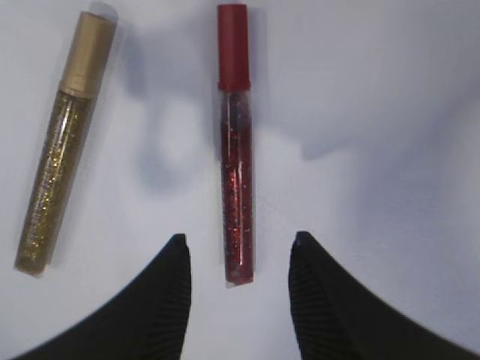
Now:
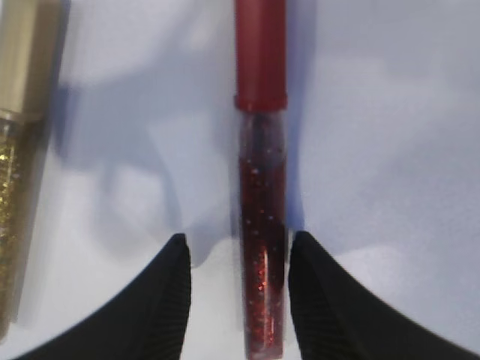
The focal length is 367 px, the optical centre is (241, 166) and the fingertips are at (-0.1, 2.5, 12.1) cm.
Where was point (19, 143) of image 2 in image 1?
[78, 113]
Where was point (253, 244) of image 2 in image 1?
[230, 183]
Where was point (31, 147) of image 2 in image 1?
[84, 117]
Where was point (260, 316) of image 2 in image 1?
[236, 239]
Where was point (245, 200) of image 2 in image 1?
[224, 151]
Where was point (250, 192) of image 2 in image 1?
[228, 144]
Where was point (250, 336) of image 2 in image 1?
[228, 257]
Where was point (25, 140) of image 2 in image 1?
[81, 111]
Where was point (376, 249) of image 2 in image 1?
[320, 197]
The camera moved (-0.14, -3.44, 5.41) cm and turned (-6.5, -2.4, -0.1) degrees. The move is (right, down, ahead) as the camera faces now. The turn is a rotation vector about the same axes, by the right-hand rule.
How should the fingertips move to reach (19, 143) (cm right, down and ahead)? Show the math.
Same point in image 1: (78, 113)
Lens distortion: small
Corrected for the turn = (78, 113) rotated by (6.5, 2.4, 0.1) degrees = (93, 71)
Parallax in x = 93 − 19 = 74 px
Pixels from centre = 93 − 241 = -148 px
Depth = (focal length × move right − pixels from centre × move ahead) / parallax = (367 × (-0.14) − (-148) × 5.41) / 74 = (-51.38 − (-800.68)) / 74 = 749.3 / 74 = 10.1 cm
Right of the camera = (x − centre x) × depth / focal length = (19 − 241) × 10.1 / 367 = -6.1 cm
Down from the camera = (y − centre y) × depth / focal length = (143 − 166) × 10.1 / 367 = -0.6 cm
Offset = (right, down, depth) − fingertips = (-6.1, -0.6, 10.1) − (-0.1, 2.5, 12.1) = (-6.0, -3.1, -2.0) cm
Between the fingers? no
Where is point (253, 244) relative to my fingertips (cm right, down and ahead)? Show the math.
Same point in image 1: (230, 183)
Lens distortion: small
Corrected for the turn = (230, 183) rotated by (6.5, 2.4, 0.1) degrees = (245, 141)
Parallax in y = 141 − 244 = -103 px
Pixels from centre = 141 − 166 = -25 px
Depth = (focal length × move down − pixels from centre × move ahead) / parallax = (367 × (-3.44) − (-25) × 5.41) / (-103) = (-1262.48 − (-135.25)) / (-103) = -1127.23 / (-103) = 10.9 cm
Right of the camera = (x − centre x) × depth / focal length = (253 − 241) × 10.9 / 367 = 0.4 cm
Down from the camera = (y − centre y) × depth / focal length = (244 − 166) × 10.9 / 367 = 2.3 cm
Offset = (right, down, depth) − fingertips = (0.4, 2.3, 10.9) − (-0.1, 2.5, 12.1) = (0.5, -0.2, -1.2) cm
Between the fingers? yes
